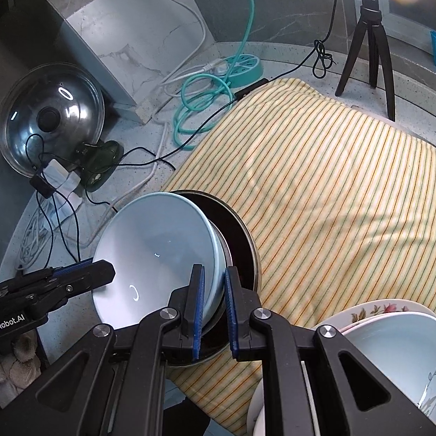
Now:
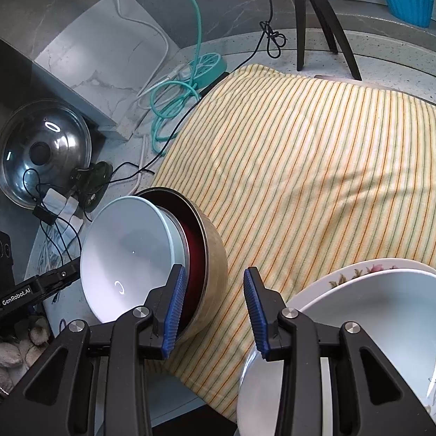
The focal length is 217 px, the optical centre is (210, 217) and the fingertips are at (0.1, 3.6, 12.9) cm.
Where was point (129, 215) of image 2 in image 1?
[166, 214]
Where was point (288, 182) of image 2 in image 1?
[322, 210]
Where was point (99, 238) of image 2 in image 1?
[123, 232]
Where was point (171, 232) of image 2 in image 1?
[217, 244]
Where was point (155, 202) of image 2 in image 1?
[200, 208]
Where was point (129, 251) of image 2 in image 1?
[153, 253]
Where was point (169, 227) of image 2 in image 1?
[216, 238]
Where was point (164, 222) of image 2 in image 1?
[211, 232]
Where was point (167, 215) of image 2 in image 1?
[212, 227]
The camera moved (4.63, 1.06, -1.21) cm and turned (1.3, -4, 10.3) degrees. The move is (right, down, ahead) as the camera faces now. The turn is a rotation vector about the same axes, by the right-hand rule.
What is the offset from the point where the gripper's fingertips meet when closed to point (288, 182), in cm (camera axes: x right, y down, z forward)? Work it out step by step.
Match in image 1: (322, 210)
Lens distortion: too large to triangulate
Depth by eye ≈ 20.0 cm
Right of the camera ≈ 7.6 cm
Down from the camera ≈ -3.5 cm
Offset = (right, down, depth) − fingertips = (7.6, -3.5, 20.0) − (0.1, 3.6, 12.9) = (7.5, -7.1, 7.1) cm
Is that point where the fingertips would close? no
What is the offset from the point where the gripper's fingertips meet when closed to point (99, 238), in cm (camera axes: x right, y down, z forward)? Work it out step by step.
Match in image 1: (123, 232)
Lens distortion: too large to triangulate
Depth by eye ≈ 18.0 cm
Right of the camera ≈ -10.3 cm
Down from the camera ≈ 1.9 cm
Offset = (right, down, depth) − fingertips = (-10.3, 1.9, 18.0) − (0.1, 3.6, 12.9) = (-10.4, -1.7, 5.1) cm
Is that point where the fingertips would close? no
